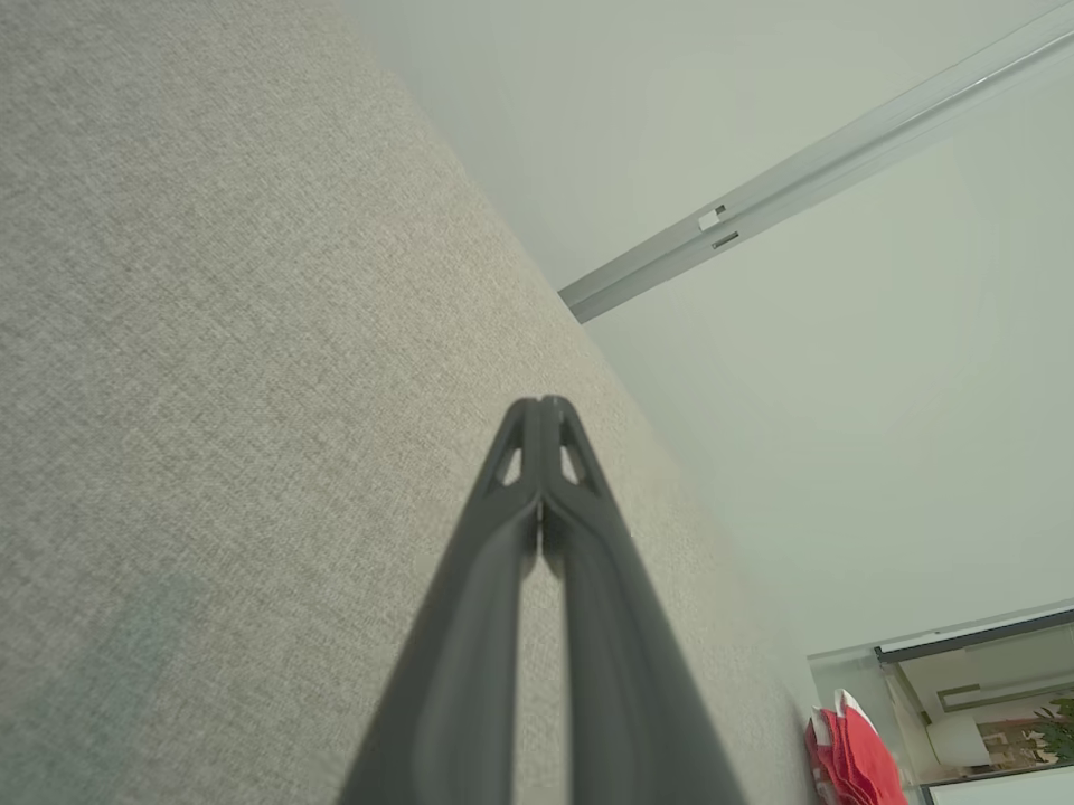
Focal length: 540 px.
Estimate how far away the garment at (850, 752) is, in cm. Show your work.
Real size ≈ 6.5 cm
Edge pixels: (810, 763), (884, 744)
Size in pixels = √((884 − 810)² + (763 − 744)²) = 76 px
Distance from the camera = focal length × real size / size in pixels = 540 × 6.5 / 76 = 46.2 cm
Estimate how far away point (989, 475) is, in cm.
83.7
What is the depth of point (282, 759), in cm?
14.3
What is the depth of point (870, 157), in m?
0.607
